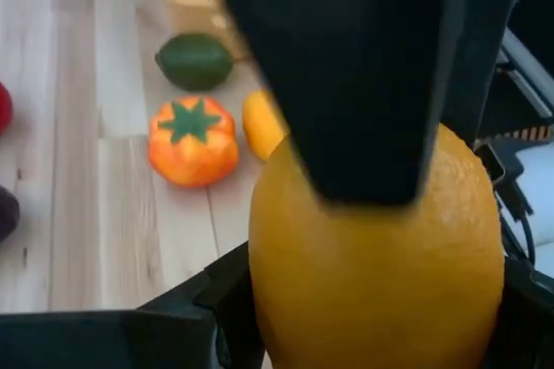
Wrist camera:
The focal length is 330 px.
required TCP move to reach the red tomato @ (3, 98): Left: 0.28 m, up: 0.03 m, forward: 0.19 m
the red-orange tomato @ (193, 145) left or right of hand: Left
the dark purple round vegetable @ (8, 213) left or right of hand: Left
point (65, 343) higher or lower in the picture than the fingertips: Lower
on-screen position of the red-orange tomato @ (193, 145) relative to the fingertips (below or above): Above
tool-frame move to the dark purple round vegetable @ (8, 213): Left: 0.24 m, down: 0.04 m, forward: 0.12 m
